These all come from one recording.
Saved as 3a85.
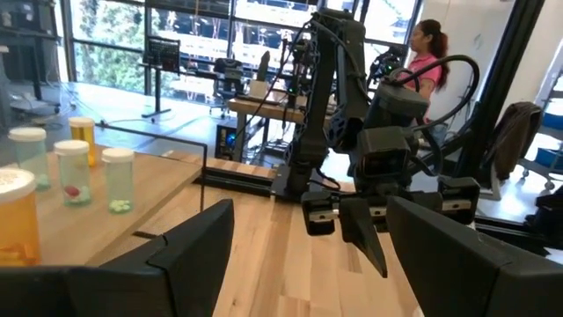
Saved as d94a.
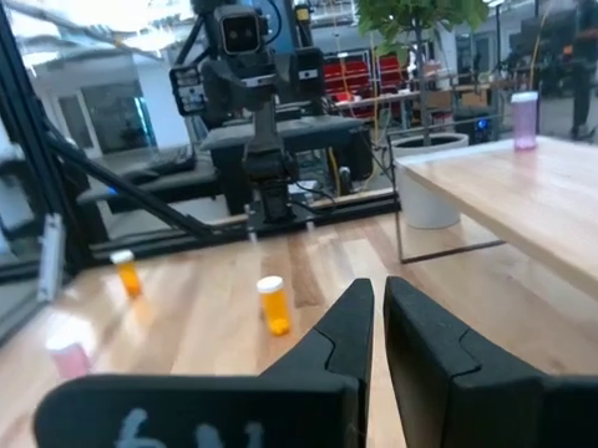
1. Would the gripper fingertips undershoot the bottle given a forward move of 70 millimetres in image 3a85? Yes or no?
Yes
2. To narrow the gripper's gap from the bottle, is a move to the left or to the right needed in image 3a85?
left
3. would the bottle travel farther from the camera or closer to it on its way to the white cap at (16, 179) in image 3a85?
closer
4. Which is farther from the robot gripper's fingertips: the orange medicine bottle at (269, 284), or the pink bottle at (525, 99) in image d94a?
pink bottle
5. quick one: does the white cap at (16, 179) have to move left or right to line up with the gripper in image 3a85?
right
